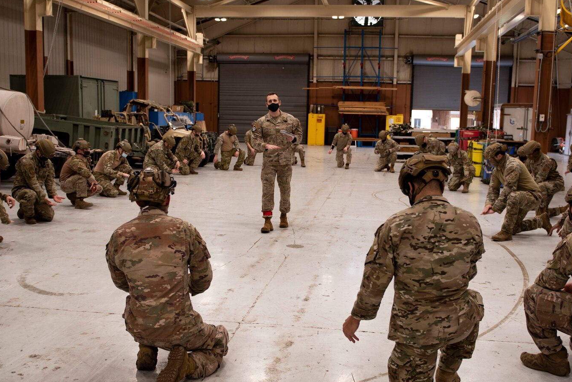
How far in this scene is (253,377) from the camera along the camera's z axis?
11.2ft

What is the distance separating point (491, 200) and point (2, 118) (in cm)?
912

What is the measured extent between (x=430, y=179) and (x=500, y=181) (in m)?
5.92

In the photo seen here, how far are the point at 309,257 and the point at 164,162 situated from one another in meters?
7.38

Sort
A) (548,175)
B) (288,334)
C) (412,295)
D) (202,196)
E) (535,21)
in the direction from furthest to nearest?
(535,21) > (202,196) > (548,175) > (288,334) > (412,295)

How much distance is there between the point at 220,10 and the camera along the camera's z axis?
23852 mm

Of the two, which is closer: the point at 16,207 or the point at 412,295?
the point at 412,295

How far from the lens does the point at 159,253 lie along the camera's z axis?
316 centimetres

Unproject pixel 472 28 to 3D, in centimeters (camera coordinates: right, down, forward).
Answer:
(720, -626, 2232)

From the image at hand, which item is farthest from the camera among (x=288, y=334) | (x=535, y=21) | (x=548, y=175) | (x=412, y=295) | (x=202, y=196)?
(x=535, y=21)

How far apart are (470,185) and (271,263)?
8.89m

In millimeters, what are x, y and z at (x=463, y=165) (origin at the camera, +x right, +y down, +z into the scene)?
(3760, -526, 12168)

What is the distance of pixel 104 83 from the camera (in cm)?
1804

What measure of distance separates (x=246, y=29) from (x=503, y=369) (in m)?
28.9

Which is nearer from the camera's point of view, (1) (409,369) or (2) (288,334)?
(1) (409,369)

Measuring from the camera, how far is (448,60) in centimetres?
2956

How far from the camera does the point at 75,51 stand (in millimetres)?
21020

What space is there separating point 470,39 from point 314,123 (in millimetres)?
9796

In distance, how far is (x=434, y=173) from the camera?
9.41 feet

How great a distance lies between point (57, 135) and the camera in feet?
44.4

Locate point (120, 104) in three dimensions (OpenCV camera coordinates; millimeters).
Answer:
(-6467, -3357, 22334)

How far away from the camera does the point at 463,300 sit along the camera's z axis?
9.44ft

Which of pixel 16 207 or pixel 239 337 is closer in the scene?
pixel 239 337
